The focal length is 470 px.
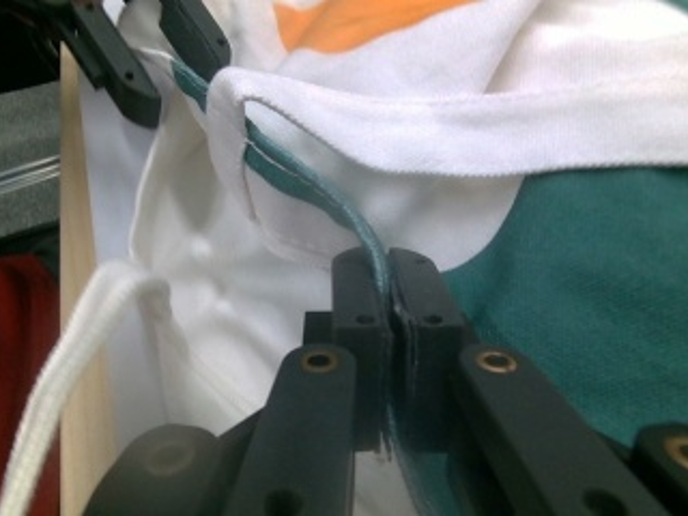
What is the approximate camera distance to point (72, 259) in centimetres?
19.4

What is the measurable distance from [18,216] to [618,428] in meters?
1.366

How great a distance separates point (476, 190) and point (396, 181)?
0.023 m

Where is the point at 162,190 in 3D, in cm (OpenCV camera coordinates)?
(-7.6, -2.8, 19.5)

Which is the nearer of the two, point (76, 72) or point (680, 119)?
point (680, 119)

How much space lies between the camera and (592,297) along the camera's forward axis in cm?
10.8

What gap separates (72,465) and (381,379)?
0.373ft

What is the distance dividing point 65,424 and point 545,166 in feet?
0.537

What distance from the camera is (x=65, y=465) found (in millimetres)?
139

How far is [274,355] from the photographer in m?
0.142

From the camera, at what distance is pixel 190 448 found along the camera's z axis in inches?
2.20

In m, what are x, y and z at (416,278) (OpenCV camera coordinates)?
(0.014, 0.004, 0.094)

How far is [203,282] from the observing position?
0.562 feet

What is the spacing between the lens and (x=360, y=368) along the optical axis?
78mm

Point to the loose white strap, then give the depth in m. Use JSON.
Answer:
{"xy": [80, 345], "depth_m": 0.157}

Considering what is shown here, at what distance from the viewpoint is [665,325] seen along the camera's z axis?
0.100 metres

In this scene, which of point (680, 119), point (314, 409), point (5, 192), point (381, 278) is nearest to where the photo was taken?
point (314, 409)

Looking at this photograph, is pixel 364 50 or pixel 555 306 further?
pixel 364 50

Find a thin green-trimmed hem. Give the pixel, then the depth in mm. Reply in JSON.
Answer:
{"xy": [388, 284], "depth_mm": 96}
